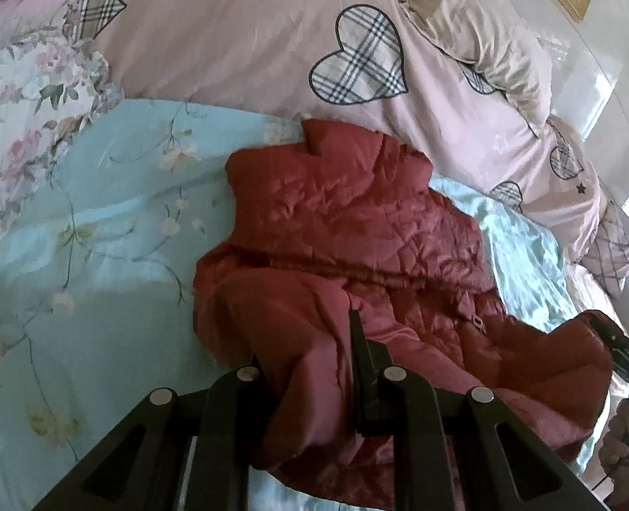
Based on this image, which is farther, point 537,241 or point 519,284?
point 537,241

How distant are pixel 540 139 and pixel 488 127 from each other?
264mm

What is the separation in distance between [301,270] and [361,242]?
80mm

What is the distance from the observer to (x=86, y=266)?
0.257 metres

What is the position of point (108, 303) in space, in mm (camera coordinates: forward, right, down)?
(246, -217, 52)

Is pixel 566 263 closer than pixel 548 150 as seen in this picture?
No

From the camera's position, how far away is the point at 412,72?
446 millimetres

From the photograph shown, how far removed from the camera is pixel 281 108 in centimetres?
48.6

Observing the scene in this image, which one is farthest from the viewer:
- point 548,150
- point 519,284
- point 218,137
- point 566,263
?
point 566,263

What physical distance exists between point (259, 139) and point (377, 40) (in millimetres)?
279

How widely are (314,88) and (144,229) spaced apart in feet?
1.220

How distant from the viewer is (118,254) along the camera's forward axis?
0.934 ft

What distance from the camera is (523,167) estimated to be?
656 millimetres

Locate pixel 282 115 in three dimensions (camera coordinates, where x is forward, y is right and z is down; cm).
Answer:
(49.9, -6.2, -26.3)

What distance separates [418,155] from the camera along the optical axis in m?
0.532

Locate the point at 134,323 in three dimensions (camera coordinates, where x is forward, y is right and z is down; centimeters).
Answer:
(24.8, -18.3, 7.1)

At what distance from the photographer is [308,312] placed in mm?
103

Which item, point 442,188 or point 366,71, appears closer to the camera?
point 366,71

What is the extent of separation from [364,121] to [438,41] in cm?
24.2

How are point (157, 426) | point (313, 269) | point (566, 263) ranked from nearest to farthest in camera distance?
point (157, 426), point (313, 269), point (566, 263)

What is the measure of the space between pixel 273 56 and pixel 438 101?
34.0 cm

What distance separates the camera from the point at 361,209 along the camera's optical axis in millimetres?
365

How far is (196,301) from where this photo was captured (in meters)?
0.270
